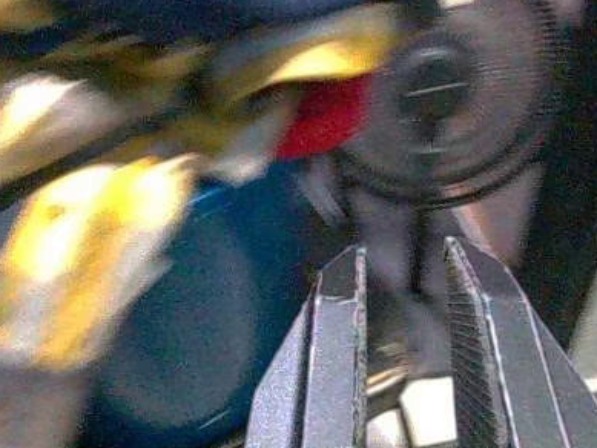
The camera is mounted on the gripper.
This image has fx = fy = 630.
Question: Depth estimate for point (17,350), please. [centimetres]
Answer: 26.3 cm

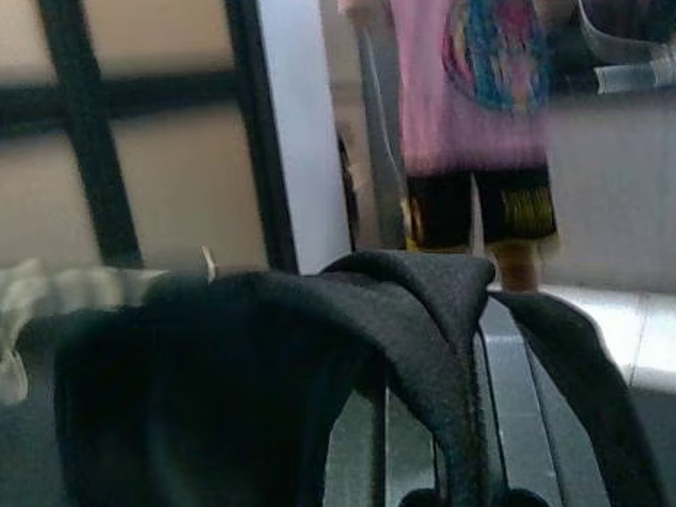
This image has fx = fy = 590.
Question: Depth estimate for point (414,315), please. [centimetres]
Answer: 8.4 cm

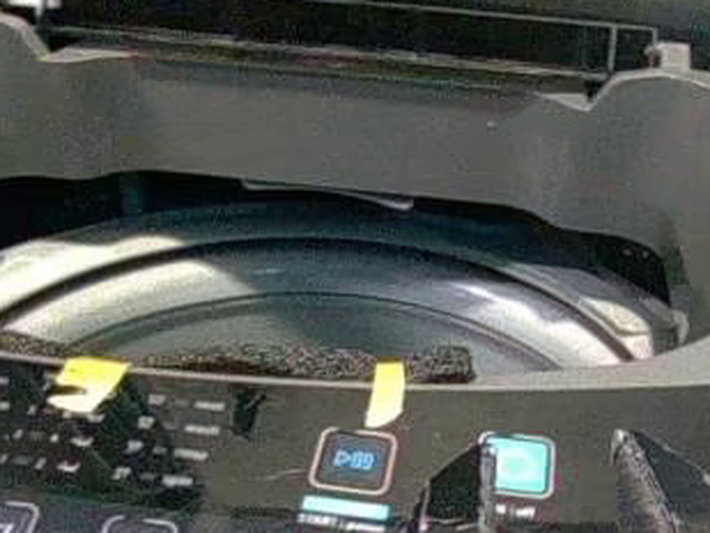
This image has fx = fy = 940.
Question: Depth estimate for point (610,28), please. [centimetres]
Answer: 48.4 cm

